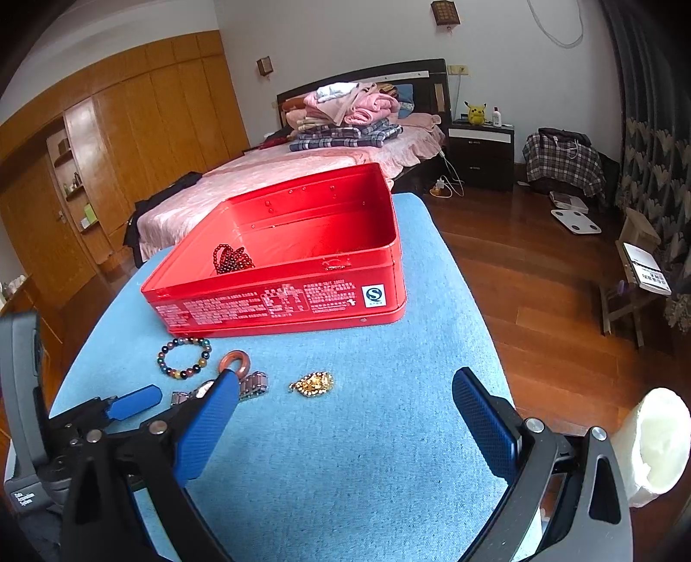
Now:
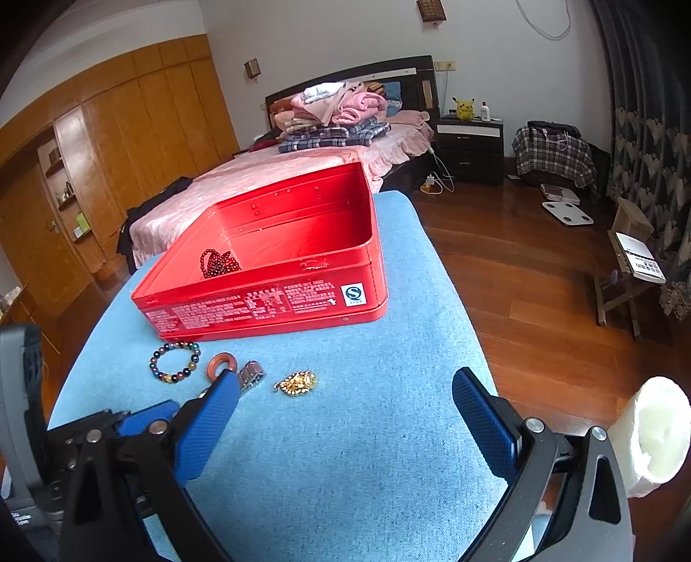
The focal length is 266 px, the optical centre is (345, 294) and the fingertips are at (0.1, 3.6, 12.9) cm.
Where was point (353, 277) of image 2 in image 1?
[374, 278]
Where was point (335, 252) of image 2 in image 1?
[358, 252]
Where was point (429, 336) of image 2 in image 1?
[447, 340]
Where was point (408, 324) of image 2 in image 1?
[426, 327]
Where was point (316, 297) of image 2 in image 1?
[335, 297]
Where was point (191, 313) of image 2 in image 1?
[203, 309]
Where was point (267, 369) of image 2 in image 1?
[281, 368]
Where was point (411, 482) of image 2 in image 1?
[429, 485]
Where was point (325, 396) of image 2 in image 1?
[343, 397]
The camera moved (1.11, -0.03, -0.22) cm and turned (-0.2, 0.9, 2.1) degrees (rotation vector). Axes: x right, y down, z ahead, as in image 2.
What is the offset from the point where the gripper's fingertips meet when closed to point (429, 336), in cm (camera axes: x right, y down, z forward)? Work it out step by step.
Same point in image 1: (447, 340)
Lens distortion: too large to triangulate
Depth by eye ≈ 18.3 cm
Right of the camera ≈ 6.0 cm
Down from the camera ≈ 3.0 cm
From the fingertips = (right, down, depth) - fingertips = (6.0, 3.0, 18.3) - (0.1, 3.6, 12.9) = (5.9, -0.6, 5.4) cm
Between the fingers? no
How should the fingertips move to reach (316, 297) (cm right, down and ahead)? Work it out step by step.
Same point in image 1: (335, 297)
Lens distortion: small
Corrected for the turn = (335, 297) rotated by (0.2, -0.9, -2.1) degrees = (331, 297)
Shift in x = 331 - 316 = 15 px
Pixels from centre = 331 - 345 = -14 px
Depth = (focal length · move right - pixels from centre · move ahead) / shift = (266 · 1.11 - (-14) · (-0.22)) / 15 = (295.26 - 3.08) / 15 = 292.18 / 15 = 19.5 cm
Right of the camera = (x - centre x) · depth / focal length = (316 - 345) · 19.5 / 266 = -2.1 cm
Down from the camera = (y - centre y) · depth / focal length = (297 - 294) · 19.5 / 266 = 0.2 cm
From the fingertips = (right, down, depth) - fingertips = (-2.1, 0.2, 19.5) - (0.1, 3.6, 12.9) = (-2.2, -3.4, 6.6) cm
Between the fingers? no
